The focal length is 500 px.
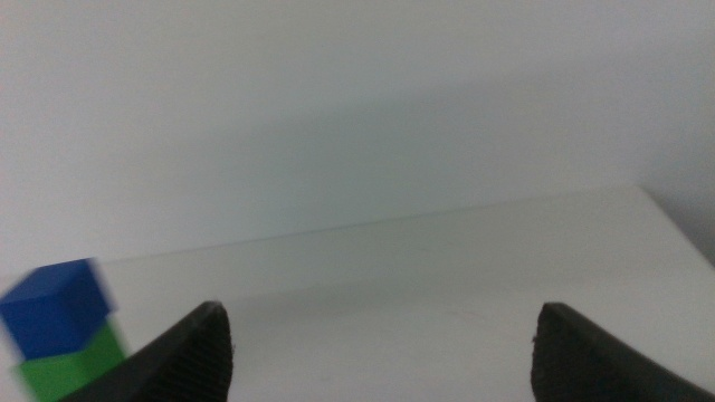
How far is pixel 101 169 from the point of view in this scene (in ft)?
2.242

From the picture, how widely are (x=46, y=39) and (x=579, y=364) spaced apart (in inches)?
27.66

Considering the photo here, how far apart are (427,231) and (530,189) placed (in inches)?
5.87

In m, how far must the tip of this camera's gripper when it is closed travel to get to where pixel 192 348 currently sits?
0.045

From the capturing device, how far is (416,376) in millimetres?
402

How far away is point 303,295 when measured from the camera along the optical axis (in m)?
0.539

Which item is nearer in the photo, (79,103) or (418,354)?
(418,354)

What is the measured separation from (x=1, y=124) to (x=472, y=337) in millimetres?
653

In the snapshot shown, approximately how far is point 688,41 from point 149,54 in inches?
24.28

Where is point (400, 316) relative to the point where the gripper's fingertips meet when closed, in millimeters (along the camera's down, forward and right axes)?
(77, 356, 33)

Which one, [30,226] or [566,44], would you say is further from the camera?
[30,226]

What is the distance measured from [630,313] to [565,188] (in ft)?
0.813

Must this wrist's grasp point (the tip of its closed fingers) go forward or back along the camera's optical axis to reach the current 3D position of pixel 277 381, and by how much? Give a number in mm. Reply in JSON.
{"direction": "forward", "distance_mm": 310}

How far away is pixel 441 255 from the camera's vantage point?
1.829 feet

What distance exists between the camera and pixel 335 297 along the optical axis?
1.716 ft

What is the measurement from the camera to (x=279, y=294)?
0.549 meters

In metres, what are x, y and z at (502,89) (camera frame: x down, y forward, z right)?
(-0.130, 0.594, 0.169)

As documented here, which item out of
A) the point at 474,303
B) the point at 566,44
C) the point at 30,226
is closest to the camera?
the point at 474,303

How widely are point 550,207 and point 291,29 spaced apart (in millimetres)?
368

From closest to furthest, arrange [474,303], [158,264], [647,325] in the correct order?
1. [647,325]
2. [474,303]
3. [158,264]

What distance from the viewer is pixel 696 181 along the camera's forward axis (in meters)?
0.624

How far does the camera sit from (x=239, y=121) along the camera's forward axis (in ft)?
2.082

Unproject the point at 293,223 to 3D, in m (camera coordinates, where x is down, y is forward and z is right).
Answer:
(0.032, 0.693, -0.089)

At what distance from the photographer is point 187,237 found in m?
0.718

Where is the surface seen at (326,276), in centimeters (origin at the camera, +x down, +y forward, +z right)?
(8.4, 56.3, -3.5)

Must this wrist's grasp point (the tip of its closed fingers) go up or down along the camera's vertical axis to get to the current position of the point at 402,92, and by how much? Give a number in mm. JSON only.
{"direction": "up", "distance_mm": 161}

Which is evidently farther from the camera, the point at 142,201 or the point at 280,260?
the point at 142,201
